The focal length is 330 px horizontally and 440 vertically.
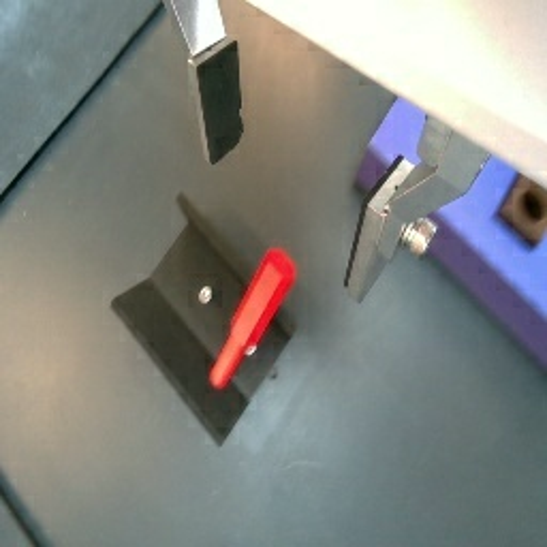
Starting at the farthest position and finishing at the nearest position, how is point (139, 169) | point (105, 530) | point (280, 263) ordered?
point (139, 169)
point (105, 530)
point (280, 263)

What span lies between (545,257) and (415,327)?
9.9 centimetres

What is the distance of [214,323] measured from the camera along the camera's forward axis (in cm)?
28.5

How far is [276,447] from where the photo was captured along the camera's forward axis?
27.5 cm

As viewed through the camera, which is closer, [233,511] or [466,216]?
[466,216]

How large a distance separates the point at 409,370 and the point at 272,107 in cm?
22.0

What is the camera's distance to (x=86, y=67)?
0.32 metres

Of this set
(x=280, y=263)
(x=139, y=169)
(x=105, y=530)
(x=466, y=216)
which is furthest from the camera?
(x=139, y=169)

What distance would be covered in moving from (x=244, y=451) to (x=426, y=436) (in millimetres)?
151

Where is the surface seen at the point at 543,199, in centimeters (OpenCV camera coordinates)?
(19.9, -4.0, 23.8)

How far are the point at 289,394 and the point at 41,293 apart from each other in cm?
23.2

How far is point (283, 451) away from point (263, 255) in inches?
4.98

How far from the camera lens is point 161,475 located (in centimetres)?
27.3

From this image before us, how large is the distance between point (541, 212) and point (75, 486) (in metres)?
0.40

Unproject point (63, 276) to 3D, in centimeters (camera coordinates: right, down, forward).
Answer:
(-18.6, 0.2, 30.1)

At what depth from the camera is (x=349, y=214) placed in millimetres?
304

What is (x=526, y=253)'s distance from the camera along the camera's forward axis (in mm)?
241

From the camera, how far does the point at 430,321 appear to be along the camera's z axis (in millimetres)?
288

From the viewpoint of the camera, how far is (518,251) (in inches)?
9.51

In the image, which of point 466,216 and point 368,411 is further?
point 368,411

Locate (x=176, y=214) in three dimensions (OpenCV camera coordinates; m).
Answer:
(-0.084, -0.040, 0.308)

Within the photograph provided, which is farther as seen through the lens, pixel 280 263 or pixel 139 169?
pixel 139 169

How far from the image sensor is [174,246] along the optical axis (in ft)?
0.97
